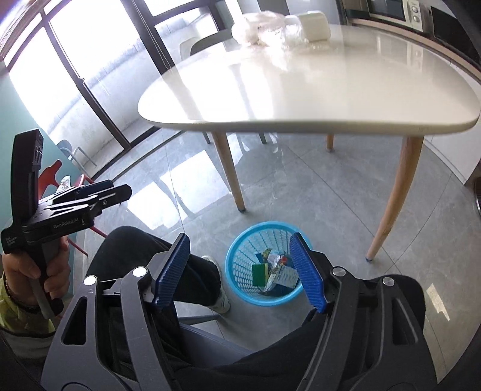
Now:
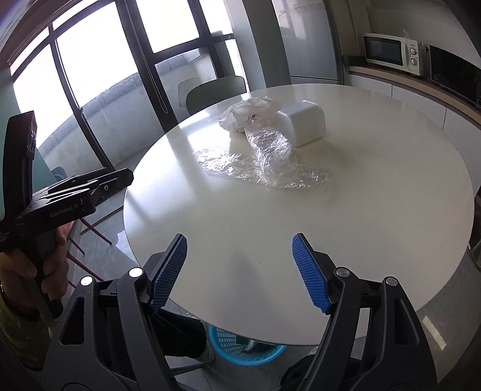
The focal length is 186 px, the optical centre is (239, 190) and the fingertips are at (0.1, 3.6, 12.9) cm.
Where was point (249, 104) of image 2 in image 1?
[260, 15]
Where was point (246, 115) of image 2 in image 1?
[258, 24]
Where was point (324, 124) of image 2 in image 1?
[328, 27]
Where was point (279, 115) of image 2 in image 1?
[288, 19]
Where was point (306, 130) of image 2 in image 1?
[312, 30]
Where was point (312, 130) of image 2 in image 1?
[317, 31]
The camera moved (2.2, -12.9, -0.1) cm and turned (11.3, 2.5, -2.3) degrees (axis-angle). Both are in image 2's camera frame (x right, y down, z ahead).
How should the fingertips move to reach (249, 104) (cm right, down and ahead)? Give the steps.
In image 1: (260, 15)
Lens distortion: too large to triangulate
Depth by eye ≈ 28.1 cm
Right of the camera ≈ 1.6 cm
Down from the camera ≈ -14.1 cm
Offset = (right, down, depth) - fingertips = (1.6, -14.1, 28.1) - (0.1, 3.6, 12.9) = (1.5, -17.7, 15.2) cm
Is that point where the fingertips would close? no
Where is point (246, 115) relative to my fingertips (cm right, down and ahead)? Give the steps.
In image 1: (258, 24)
Lens distortion: too large to triangulate
Depth by eye ≈ 28.1 cm
Right of the camera ≈ 1.2 cm
Down from the camera ≈ -11.9 cm
Offset = (right, down, depth) - fingertips = (1.2, -11.9, 28.1) - (0.1, 3.6, 12.9) = (1.1, -15.5, 15.2) cm
Is that point where the fingertips would close? no
